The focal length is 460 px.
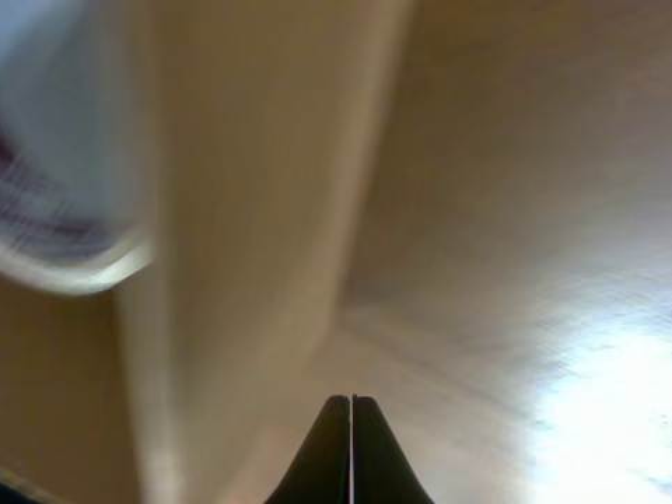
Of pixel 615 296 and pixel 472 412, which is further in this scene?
pixel 472 412

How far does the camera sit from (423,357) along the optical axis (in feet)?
0.587

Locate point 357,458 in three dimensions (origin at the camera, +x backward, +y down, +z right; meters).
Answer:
(-0.069, 0.031, 0.003)

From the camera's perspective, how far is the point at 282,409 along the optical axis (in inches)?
8.69

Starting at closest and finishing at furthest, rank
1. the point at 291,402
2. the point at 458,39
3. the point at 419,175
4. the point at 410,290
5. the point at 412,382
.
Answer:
the point at 458,39
the point at 419,175
the point at 410,290
the point at 412,382
the point at 291,402

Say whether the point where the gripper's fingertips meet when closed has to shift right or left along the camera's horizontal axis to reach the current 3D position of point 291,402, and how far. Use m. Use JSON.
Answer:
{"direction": "left", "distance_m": 0.024}

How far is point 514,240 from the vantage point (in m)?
0.142

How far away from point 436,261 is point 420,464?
0.110m

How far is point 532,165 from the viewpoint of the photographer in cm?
13.0

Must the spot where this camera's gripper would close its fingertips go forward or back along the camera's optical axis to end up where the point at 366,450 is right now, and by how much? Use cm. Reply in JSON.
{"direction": "back", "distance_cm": 2.6}

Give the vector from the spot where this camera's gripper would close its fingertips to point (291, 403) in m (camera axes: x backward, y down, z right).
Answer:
(-0.122, 0.038, -0.024)

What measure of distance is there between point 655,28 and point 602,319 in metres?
0.086

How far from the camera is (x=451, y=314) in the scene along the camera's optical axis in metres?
0.164

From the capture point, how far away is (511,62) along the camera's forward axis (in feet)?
0.390

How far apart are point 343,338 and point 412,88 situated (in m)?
0.103

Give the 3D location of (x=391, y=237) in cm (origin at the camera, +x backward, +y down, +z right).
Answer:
(-15.8, -0.5, 1.9)

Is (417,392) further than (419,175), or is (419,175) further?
(417,392)

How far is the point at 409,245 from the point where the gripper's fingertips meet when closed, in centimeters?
7.6

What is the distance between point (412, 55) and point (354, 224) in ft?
0.192

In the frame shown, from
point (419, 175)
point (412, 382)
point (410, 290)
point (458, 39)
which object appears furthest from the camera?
point (412, 382)

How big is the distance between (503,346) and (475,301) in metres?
0.021

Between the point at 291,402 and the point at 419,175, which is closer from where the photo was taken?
the point at 419,175

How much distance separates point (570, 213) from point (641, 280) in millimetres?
31

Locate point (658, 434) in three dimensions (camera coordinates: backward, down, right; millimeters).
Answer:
(-157, 65, 115)

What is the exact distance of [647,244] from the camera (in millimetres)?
128

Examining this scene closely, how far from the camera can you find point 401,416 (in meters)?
0.199

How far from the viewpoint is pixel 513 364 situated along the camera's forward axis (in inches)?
6.50
